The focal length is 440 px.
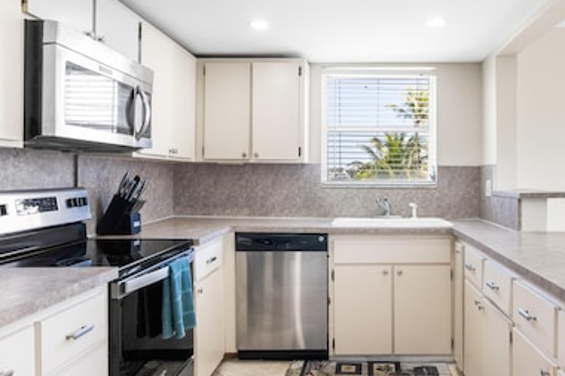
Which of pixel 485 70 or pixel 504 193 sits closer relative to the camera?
pixel 504 193

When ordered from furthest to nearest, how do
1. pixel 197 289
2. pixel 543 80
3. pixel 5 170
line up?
pixel 543 80 → pixel 197 289 → pixel 5 170

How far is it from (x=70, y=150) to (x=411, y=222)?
2209mm

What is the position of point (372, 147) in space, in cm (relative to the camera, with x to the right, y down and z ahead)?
(77, -34, 363)

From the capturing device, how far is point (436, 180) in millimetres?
3485

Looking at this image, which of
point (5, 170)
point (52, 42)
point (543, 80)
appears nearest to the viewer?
point (52, 42)

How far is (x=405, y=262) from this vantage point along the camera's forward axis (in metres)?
2.92

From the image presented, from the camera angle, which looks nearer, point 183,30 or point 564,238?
point 564,238

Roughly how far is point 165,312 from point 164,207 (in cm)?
164

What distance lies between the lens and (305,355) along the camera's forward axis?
10.1 ft

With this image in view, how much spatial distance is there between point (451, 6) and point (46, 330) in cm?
227

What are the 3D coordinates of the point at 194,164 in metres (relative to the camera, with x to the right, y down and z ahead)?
(-0.70, -0.20, 3.79)

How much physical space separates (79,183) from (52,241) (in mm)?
423

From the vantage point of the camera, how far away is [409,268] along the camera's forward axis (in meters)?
2.92

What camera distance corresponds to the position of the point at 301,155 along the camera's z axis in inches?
132

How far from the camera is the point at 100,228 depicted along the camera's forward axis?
272 centimetres

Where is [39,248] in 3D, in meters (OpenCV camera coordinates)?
(-1.06, 0.27, 2.17)

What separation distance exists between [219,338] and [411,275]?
1.33m

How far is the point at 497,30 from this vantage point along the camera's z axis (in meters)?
2.59

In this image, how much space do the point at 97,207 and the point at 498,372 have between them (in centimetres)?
231

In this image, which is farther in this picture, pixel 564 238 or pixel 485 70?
pixel 485 70

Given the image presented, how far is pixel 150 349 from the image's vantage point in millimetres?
2020

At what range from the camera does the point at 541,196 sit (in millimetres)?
2426
